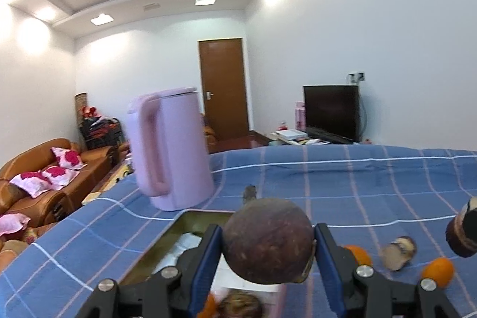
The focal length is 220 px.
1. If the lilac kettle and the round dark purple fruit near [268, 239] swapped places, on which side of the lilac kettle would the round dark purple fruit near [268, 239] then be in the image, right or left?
left
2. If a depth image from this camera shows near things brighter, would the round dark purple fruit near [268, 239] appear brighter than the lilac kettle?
yes
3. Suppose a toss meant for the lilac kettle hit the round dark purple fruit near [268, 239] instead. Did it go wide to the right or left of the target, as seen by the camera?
right
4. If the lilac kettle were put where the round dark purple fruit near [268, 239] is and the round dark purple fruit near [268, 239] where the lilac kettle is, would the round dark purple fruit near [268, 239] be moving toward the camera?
no
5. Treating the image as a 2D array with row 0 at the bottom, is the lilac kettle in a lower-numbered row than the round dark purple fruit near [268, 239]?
no
